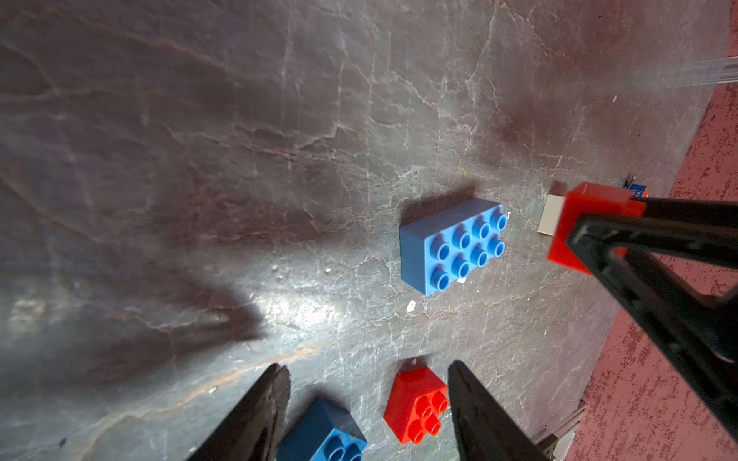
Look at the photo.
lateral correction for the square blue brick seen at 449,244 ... right
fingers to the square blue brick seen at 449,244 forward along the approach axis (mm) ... 52
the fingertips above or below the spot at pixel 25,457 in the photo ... above
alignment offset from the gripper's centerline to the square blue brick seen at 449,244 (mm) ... right: 42, then up: 22
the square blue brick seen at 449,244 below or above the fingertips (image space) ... above
